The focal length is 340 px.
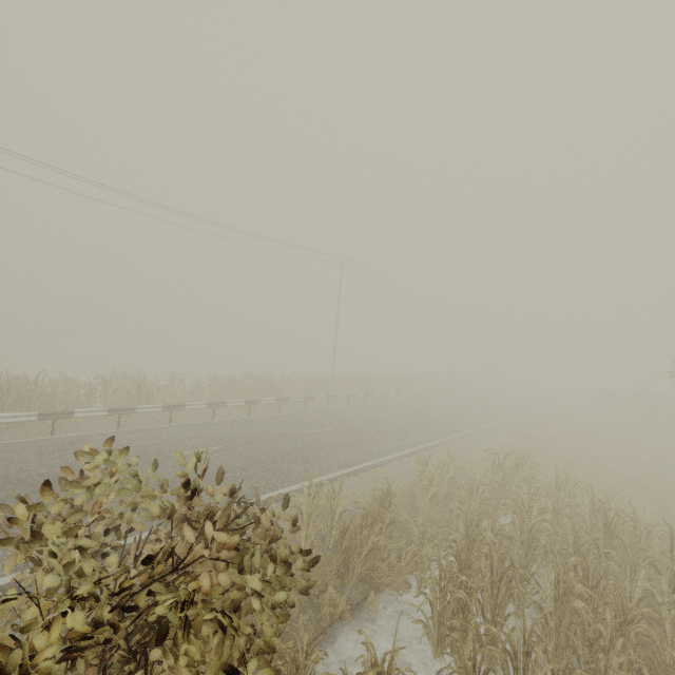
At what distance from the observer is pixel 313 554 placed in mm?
6891

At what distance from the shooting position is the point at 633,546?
7.76 m

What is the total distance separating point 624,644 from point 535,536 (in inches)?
92.4

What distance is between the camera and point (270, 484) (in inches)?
393

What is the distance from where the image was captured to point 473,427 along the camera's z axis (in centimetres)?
2125

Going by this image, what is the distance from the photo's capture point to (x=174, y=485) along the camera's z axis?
9094 mm

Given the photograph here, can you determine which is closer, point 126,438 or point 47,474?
point 47,474

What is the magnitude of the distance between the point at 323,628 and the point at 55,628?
17.0 ft

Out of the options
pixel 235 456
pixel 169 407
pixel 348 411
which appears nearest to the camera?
pixel 235 456

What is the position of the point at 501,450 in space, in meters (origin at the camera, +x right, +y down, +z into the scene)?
(8.47, 5.86, 17.44)

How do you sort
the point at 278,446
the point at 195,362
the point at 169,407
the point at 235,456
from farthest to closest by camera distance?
1. the point at 195,362
2. the point at 169,407
3. the point at 278,446
4. the point at 235,456

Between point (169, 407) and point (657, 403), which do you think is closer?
point (169, 407)

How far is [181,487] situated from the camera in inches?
105

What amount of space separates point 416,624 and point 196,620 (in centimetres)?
552

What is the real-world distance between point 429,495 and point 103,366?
109 ft

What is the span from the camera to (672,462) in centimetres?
1909

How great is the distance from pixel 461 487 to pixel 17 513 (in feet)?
35.1

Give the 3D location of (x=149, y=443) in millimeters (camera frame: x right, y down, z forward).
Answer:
(-6554, 3690, 11750)

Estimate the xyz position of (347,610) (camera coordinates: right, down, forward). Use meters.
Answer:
(0.18, 4.85, 6.00)

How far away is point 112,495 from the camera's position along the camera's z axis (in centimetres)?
281

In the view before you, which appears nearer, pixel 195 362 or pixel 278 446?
pixel 278 446
